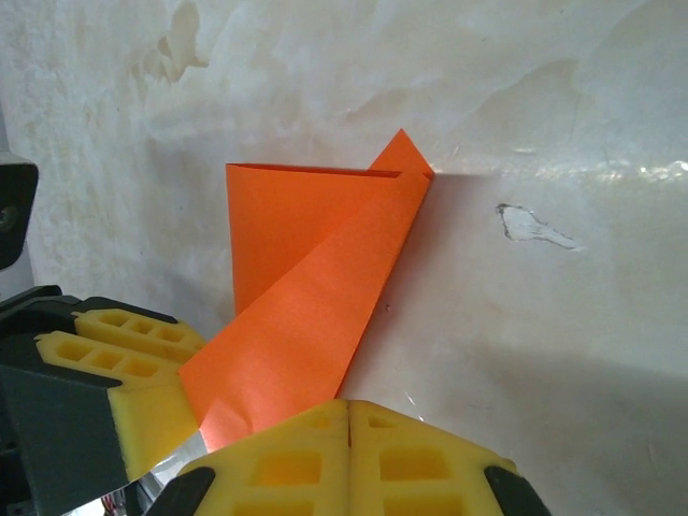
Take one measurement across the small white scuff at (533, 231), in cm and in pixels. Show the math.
True size: about 1.7 cm
Edge pixels: (497, 213), (572, 251)
Apparent size = sqrt((572 - 497)^2 + (251 - 213)^2) = 84 px
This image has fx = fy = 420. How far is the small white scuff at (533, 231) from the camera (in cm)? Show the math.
Depth = focal length * true size / apparent size = 420 * 1.7 / 84 = 8.5 cm
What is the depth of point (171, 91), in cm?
18.8
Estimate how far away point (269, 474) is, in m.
0.071
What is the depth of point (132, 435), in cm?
13.6
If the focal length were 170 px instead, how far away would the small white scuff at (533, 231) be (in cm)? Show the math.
Depth = focal length * true size / apparent size = 170 * 1.7 / 84 = 3.4 cm
